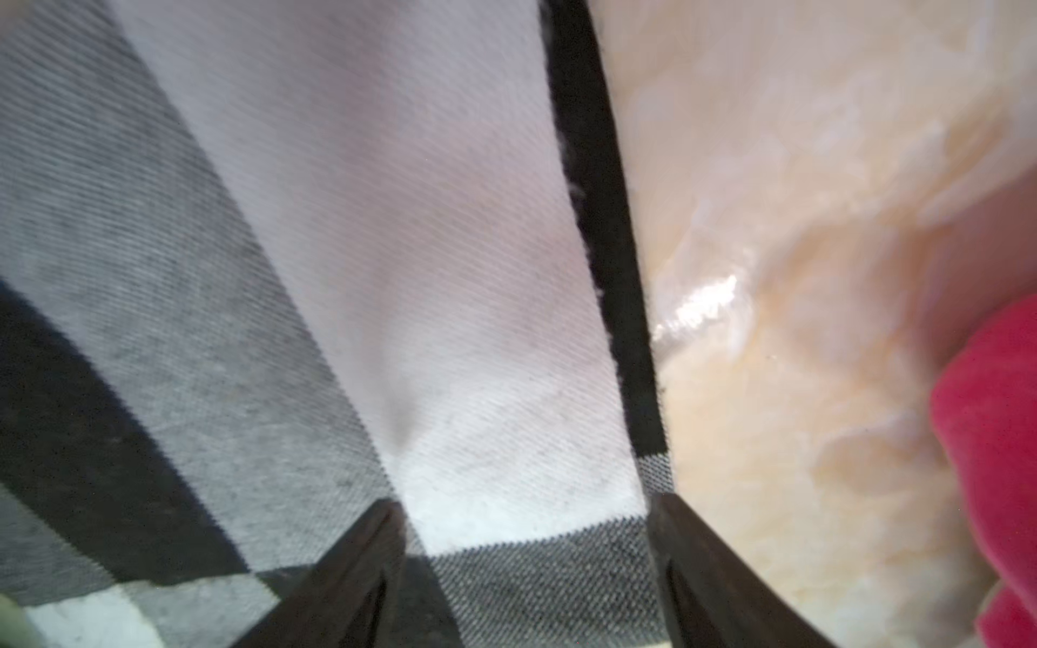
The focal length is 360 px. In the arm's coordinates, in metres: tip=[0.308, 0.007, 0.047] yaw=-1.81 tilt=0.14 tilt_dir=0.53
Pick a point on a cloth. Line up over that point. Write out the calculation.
Cloth: at (304, 327)
Going straight down, the gripper lands at: (526, 452)
Offset right in the picture ≈ -0.064 m
Offset up in the picture ≈ 0.042 m
Picture right, in the arm's axes = (cos(yaw), sin(yaw)) = (cos(-1.81), sin(-1.81)) = (-0.237, -0.972)
Picture up, in the arm's axes = (-sin(yaw), cos(yaw)) = (0.972, -0.237)
Move = offset right × picture right + offset up × picture up = -0.064 × (-0.237, -0.972) + 0.042 × (0.972, -0.237) = (0.056, 0.052) m
Target = tip + move = (0.308, 0.007) + (0.056, 0.052) = (0.364, 0.059) m
Distance to move = √(0.056² + 0.052²) = 0.076 m
Already lined up (within 0.02 m)? 0.076 ≥ 0.02, so no
